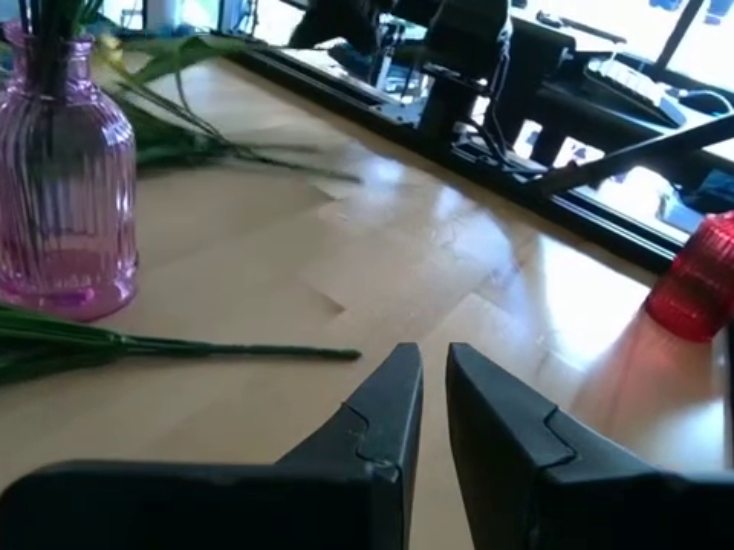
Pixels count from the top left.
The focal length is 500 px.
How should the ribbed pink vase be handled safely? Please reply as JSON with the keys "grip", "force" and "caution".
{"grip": "around the body or the narrower neck, keeping it upright", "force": "gentle but steady", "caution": "it looks like glass and holds stems, so avoid knocking or tipping it"}
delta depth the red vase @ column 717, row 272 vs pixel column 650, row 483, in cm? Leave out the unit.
33.8
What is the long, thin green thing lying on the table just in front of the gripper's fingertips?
A plant stem, possibly artificial
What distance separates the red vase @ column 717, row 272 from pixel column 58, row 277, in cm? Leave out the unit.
43.5
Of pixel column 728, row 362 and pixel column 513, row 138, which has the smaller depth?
pixel column 728, row 362
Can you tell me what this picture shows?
A dark two-fingered gripper reaches over a light wooden table with a pink ribbed vase holding stems, loose green stems lying on the surface, and a red translucent vessel at the right, with office-like equipment in the background.
